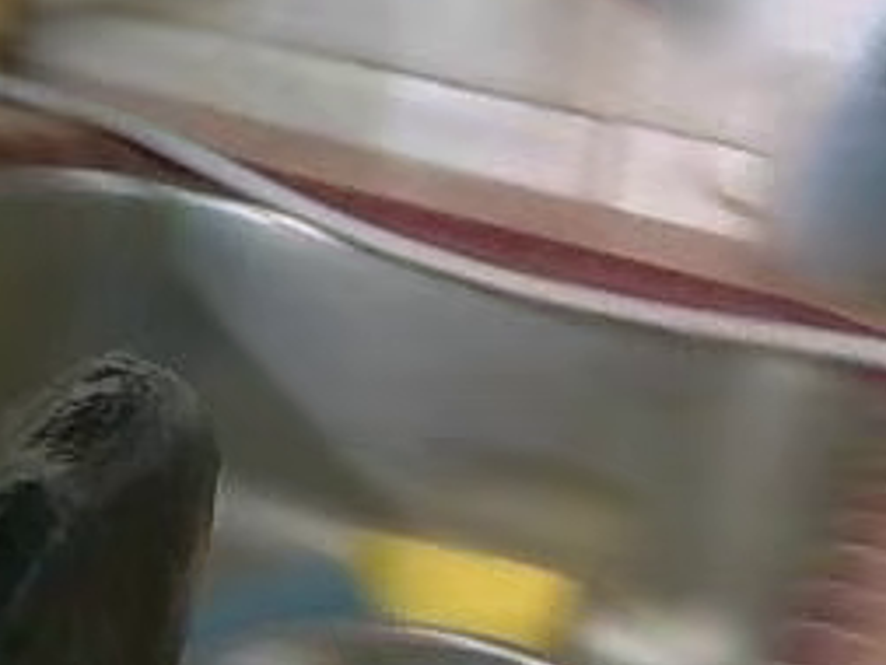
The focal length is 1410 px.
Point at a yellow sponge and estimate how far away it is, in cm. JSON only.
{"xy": [453, 589], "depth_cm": 51.1}
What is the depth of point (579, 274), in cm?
48.9
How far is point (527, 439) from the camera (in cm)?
51.0
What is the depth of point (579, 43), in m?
0.560
